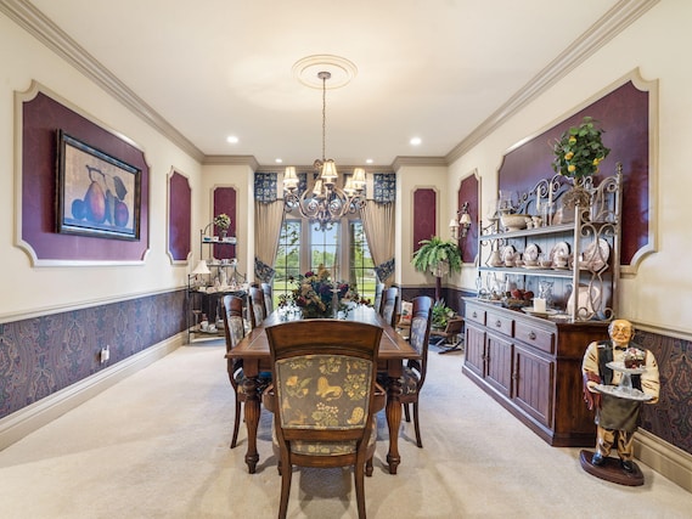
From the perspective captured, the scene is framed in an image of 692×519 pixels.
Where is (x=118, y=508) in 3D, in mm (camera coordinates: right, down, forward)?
(-1163, 1272, 1821)

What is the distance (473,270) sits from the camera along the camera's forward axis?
5.31 meters

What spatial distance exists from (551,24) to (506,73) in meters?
0.71

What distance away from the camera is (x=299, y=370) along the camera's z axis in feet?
5.34

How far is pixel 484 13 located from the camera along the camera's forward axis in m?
2.61

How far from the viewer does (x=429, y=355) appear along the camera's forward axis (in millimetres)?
4987

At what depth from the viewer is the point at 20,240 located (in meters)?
2.50

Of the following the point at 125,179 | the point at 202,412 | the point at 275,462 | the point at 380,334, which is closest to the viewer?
the point at 380,334

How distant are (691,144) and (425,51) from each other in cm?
191

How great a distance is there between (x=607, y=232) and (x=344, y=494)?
249 cm

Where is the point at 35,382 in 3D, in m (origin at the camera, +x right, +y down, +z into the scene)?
(-2.32, 0.92, 2.64)

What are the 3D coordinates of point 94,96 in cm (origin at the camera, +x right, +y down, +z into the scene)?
(-234, -151, 331)

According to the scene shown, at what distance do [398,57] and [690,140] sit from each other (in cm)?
208

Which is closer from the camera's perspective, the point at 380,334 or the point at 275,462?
the point at 380,334

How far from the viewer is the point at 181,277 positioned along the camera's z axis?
5348 millimetres

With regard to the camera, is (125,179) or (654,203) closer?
(654,203)

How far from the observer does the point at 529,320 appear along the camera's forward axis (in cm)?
293

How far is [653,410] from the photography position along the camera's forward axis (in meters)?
2.38

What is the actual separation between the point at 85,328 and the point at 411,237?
15.8ft

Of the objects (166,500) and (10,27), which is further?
(10,27)

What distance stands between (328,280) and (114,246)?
2.31m

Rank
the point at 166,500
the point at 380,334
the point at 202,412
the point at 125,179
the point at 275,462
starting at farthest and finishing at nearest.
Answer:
1. the point at 125,179
2. the point at 202,412
3. the point at 275,462
4. the point at 166,500
5. the point at 380,334

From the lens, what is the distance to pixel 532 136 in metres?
3.79
